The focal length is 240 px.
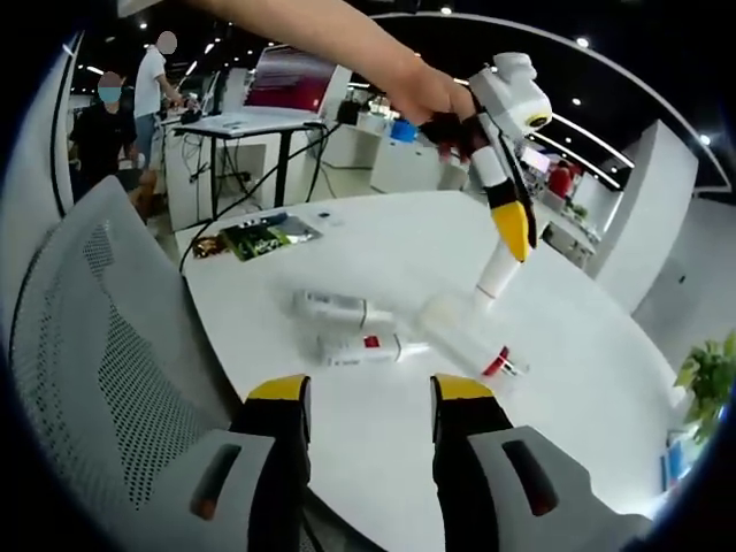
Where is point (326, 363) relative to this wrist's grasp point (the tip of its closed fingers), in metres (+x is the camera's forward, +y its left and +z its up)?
(0.099, 0.055, -0.036)

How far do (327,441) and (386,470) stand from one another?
2.37 inches

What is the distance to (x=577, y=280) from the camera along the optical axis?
0.682 meters

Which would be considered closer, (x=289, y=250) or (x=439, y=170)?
(x=289, y=250)

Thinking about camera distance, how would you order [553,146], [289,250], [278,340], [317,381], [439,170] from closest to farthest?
1. [317,381]
2. [278,340]
3. [289,250]
4. [439,170]
5. [553,146]

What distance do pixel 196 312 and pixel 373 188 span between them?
3192 mm

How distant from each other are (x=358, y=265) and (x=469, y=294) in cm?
20.3

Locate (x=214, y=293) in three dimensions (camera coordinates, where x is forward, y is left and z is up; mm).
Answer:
(262, 197, -27)

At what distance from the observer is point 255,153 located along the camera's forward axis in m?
1.679

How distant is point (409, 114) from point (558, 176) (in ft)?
14.710

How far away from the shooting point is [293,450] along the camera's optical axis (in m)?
0.062

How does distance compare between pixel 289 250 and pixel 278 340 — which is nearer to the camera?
pixel 278 340

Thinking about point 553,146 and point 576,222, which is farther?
point 553,146

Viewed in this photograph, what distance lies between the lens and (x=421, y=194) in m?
0.839

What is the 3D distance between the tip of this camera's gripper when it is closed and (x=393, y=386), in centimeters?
12.7

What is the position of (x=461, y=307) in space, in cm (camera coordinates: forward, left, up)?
(37.2, -14.7, -5.7)

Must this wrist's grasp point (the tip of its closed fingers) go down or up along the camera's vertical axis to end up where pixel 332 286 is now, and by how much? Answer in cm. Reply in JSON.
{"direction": "up", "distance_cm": 3.5}

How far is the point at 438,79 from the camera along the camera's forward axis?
16.7 centimetres

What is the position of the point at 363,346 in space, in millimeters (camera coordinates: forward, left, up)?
(231, 6, -73)

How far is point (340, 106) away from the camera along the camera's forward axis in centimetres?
308.7

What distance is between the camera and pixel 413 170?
9.054ft

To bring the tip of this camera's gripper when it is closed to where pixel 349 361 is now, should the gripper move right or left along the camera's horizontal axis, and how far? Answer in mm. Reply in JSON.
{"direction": "left", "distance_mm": 32}

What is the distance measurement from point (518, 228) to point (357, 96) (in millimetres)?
5688

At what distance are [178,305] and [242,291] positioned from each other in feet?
0.294

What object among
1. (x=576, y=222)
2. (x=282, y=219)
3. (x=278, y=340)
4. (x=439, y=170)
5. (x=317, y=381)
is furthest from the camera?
(x=576, y=222)

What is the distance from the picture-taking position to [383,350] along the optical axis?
0.235 meters

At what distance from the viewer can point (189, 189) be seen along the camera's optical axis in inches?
50.12
